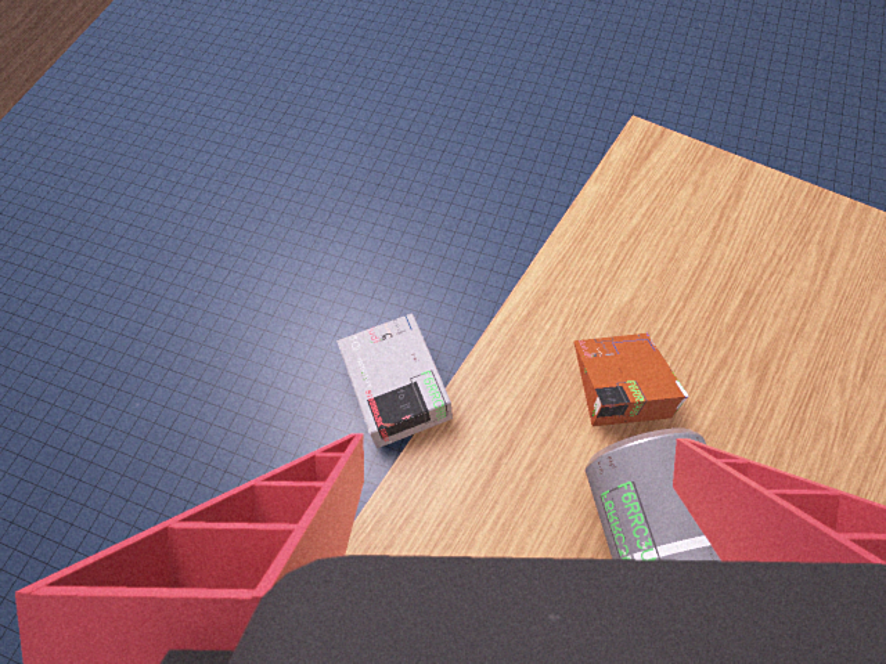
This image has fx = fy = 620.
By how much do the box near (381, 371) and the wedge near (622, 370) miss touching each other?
0.086 m

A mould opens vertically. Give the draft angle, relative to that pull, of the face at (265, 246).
90 deg

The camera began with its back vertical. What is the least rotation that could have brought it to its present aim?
62 deg

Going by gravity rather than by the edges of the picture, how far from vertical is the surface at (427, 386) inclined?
90 deg

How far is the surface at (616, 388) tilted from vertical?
59 deg

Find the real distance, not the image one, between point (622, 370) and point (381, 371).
0.148 m

